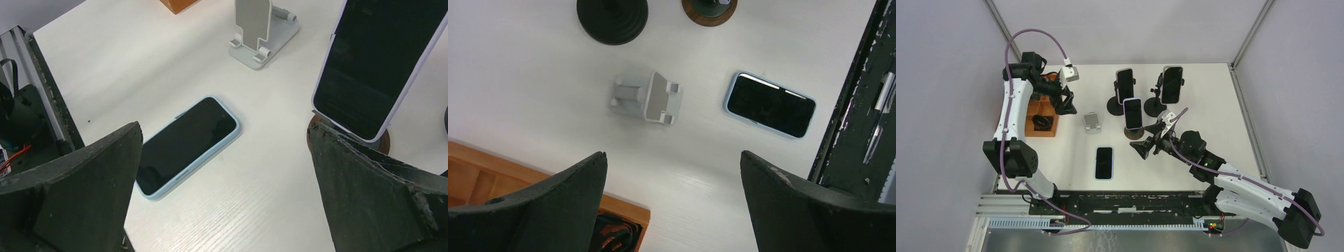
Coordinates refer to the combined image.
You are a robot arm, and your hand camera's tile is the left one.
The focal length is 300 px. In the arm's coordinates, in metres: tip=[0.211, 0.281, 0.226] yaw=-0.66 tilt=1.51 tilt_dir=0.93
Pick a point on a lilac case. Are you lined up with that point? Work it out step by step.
Lilac case: at (385, 51)
Spot straight below the gripper: (265, 221)
Gap right in the picture ~ 0.117 m
Gap up in the picture ~ 0.092 m
Picture right, in the arm's axes = (cos(yaw), sin(yaw)) = (cos(-0.66), sin(-0.66)) = (0.790, -0.613)
Picture up, in the arm's axes = (-sin(yaw), cos(yaw)) = (0.613, 0.790)
Move = gap right * picture right + gap up * picture up = 0.117 * (0.790, -0.613) + 0.092 * (0.613, 0.790) = (0.149, 0.001) m
Goal = tip + move = (0.211, 0.281) + (0.149, 0.001) = (0.360, 0.282) m
Distance to move = sqrt(0.149**2 + 0.001**2) = 0.149 m
Lined up (within 0.02 m)? 0.149 >= 0.02, so no
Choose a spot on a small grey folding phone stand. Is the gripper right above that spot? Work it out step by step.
Small grey folding phone stand: at (258, 26)
Spot straight below the gripper: (265, 221)
Gap right in the picture ~ 0.013 m (measured in the arm's xy plane; from this camera angle, the point appears left of the landing spot)
Gap up in the picture ~ 0.241 m
Picture right, in the arm's axes = (cos(yaw), sin(yaw)) = (cos(-0.66), sin(-0.66)) = (0.790, -0.613)
Picture up, in the arm's axes = (-sin(yaw), cos(yaw)) = (0.613, 0.790)
Move = gap right * picture right + gap up * picture up = 0.013 * (0.790, -0.613) + 0.241 * (0.613, 0.790) = (0.158, 0.182) m
Goal = tip + move = (0.211, 0.281) + (0.158, 0.182) = (0.369, 0.463) m
Distance to move = sqrt(0.158**2 + 0.182**2) = 0.241 m
Lined up (within 0.02 m)? 0.241 >= 0.02, so no
